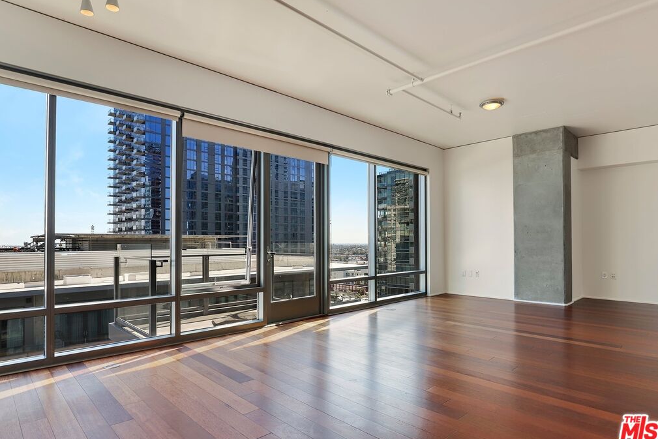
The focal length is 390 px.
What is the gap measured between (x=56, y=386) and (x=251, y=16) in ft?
10.5

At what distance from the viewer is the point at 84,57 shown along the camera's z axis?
3.36 meters

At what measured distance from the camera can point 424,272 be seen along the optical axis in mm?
7451

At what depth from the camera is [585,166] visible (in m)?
6.87

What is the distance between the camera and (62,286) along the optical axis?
11.1ft

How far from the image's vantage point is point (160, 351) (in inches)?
148

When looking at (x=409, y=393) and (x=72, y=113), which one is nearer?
(x=409, y=393)

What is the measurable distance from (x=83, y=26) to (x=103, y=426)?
3182mm

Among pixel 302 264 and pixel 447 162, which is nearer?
pixel 302 264

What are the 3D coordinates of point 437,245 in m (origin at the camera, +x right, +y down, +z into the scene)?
(2.08, 0.50, 7.62)

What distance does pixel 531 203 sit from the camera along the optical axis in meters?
6.65

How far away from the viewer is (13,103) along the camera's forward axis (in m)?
3.16

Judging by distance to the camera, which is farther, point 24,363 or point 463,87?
point 463,87

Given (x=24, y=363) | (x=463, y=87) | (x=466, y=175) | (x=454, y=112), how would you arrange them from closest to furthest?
(x=24, y=363)
(x=463, y=87)
(x=454, y=112)
(x=466, y=175)

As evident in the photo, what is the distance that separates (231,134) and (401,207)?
3.77 m

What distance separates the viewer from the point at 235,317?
469cm

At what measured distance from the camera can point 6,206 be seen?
3151mm

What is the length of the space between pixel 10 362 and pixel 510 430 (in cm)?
367

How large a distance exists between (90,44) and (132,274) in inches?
84.4

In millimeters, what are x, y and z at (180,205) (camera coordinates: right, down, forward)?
(-1563, -151, 4090)

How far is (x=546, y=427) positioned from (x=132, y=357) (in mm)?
3272

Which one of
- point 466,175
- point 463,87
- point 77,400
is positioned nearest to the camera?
point 77,400

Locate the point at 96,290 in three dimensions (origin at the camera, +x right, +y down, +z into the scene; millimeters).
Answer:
(-2141, 655, 3577)
